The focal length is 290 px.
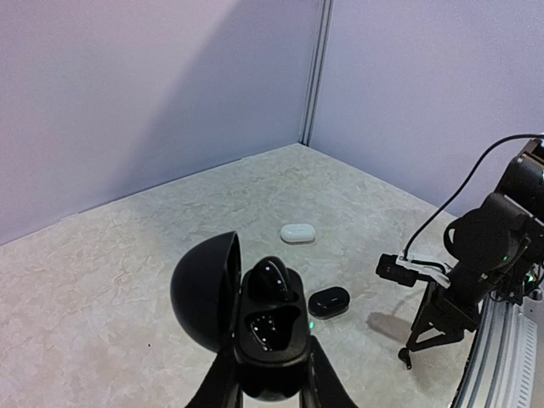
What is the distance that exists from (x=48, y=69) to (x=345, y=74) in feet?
2.685

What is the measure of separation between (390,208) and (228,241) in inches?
26.37

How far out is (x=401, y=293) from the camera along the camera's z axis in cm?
44.3

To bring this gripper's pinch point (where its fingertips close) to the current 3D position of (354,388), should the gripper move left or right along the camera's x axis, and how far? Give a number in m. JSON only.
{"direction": "right", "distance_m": 0.104}

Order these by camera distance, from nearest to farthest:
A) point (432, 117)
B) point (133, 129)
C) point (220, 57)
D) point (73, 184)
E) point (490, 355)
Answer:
point (490, 355) < point (73, 184) < point (133, 129) < point (220, 57) < point (432, 117)

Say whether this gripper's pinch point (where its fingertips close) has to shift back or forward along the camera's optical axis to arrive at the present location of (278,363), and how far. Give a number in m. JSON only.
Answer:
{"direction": "back", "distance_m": 0.027}

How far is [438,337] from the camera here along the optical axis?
286 millimetres

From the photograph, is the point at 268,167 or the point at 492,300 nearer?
the point at 492,300

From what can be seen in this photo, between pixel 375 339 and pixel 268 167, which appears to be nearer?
pixel 375 339

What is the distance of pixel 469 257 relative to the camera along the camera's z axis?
0.219 meters

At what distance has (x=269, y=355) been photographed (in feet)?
0.222

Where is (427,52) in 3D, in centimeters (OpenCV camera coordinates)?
(43.8, -41.1, 65.3)

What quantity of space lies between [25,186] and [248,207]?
0.470 m

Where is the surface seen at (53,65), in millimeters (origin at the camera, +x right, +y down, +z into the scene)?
(-382, -238, 374)

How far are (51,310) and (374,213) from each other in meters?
0.671

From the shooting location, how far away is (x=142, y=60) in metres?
0.503

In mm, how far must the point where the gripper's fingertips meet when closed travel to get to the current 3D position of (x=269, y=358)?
28

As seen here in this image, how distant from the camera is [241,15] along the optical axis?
0.616m

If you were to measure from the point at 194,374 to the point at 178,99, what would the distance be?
0.552 m

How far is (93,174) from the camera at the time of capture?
0.531 m

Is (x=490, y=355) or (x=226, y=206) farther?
(x=226, y=206)

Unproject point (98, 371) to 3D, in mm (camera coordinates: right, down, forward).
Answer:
(-209, 209, 267)

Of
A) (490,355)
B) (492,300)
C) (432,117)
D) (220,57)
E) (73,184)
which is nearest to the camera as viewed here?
(490,355)

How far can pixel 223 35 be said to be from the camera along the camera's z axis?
610 mm

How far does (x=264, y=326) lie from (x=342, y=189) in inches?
27.23

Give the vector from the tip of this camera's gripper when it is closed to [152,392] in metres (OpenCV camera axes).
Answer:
(-0.135, 0.169, 0.172)

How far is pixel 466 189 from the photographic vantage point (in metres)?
0.699
